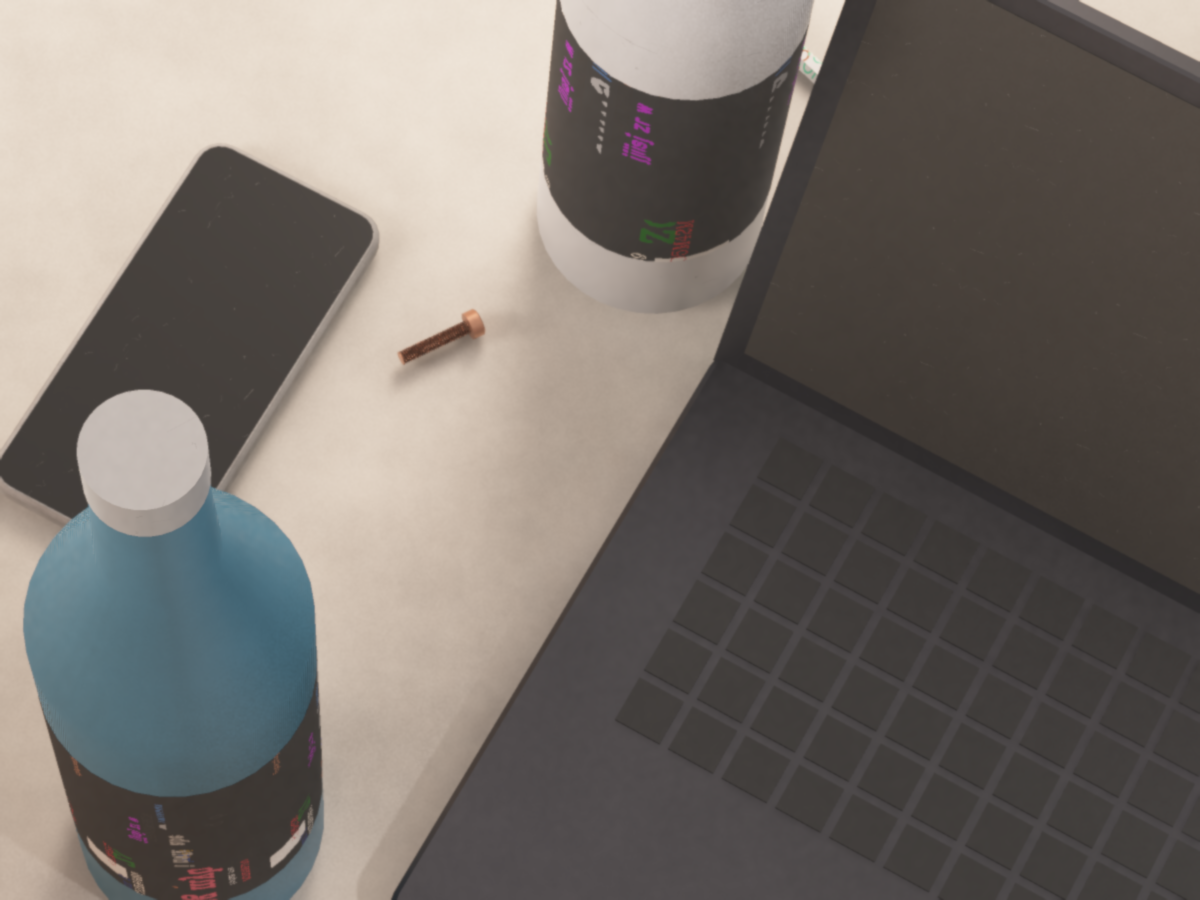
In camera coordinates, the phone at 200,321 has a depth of 1133 mm.
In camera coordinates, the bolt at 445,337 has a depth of 1138 mm.
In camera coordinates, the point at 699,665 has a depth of 1093 mm.
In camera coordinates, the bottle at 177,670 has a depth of 870 mm.
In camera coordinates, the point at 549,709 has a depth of 1086 mm.
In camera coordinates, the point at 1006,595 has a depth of 1108 mm.
